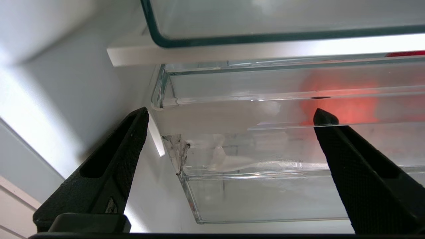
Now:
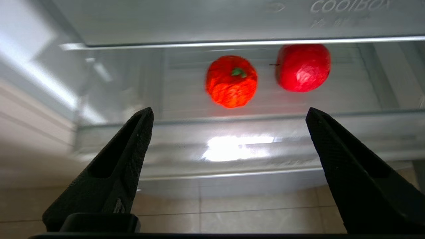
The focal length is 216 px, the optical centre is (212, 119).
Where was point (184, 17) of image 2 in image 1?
out of view
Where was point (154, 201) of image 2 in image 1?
out of view
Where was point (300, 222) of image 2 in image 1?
out of view
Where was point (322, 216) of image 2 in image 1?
out of view
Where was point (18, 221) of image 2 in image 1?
out of view
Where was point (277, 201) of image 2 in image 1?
out of view
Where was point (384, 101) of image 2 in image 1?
out of view
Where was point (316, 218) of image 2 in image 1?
out of view
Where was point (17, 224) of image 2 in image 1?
out of view
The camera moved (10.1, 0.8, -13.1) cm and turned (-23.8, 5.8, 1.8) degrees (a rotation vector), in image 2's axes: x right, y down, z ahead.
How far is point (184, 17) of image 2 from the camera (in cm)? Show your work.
Match in image 1: out of view, so can't triangulate
Depth: about 15.1 cm
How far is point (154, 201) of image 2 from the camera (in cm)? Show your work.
Match in image 1: out of view, so can't triangulate
Depth: about 109.6 cm
